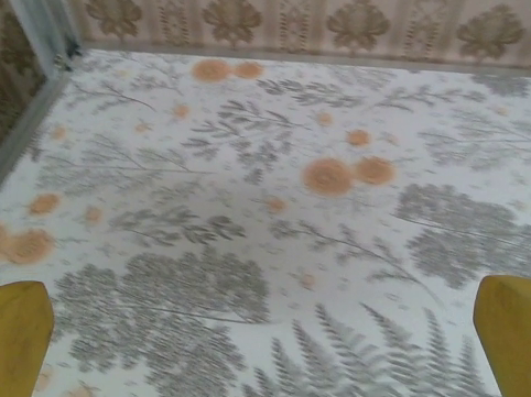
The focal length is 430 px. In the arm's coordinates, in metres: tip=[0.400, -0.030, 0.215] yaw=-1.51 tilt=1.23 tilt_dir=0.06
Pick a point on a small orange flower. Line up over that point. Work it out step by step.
Small orange flower: pixel (213, 69)
Spot straight below the gripper: below the picture
Error right in the picture ≈ -0.050 m
Error up in the picture ≈ 0.341 m
Picture right, in the arm's axes = (cos(yaw), sin(yaw)) = (cos(-1.51), sin(-1.51)) = (0.061, -0.998)
Picture up, in the arm's axes = (-sin(yaw), cos(yaw)) = (0.998, 0.061)
Move = error right × picture right + error up × picture up = -0.050 × (0.061, -0.998) + 0.341 × (0.998, 0.061) = (0.337, 0.071) m
Goal = tip + move = (0.400, -0.030) + (0.337, 0.071) = (0.737, 0.041) m
Distance to move = √(0.337² + 0.071²) = 0.344 m
Lined up before moving (within 0.02 m)? 0.344 ≥ 0.02, so no
